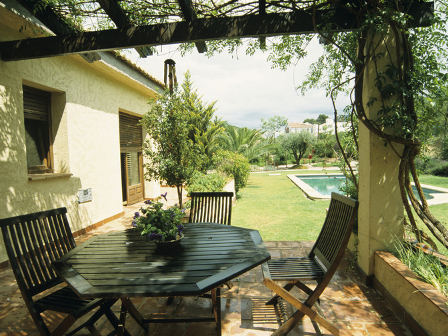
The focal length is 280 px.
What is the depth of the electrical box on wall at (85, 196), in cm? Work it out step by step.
Endpoints: (84, 188), (84, 202)
Actual size: about 28.5 cm
Size in pixels = 202 - 188 = 14 px
Depth = focal length * actual size / size in pixels = 280 * 28.5 / 14 = 570.0 cm
